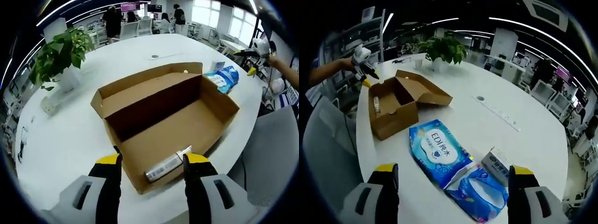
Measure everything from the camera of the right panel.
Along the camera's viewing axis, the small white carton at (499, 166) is 20.1 cm out.
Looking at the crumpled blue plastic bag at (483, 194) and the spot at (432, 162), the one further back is the spot at (432, 162).
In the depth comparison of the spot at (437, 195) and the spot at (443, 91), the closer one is the spot at (437, 195).
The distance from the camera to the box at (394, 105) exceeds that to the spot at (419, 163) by 14.8 cm.
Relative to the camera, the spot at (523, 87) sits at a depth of 223.0 cm.
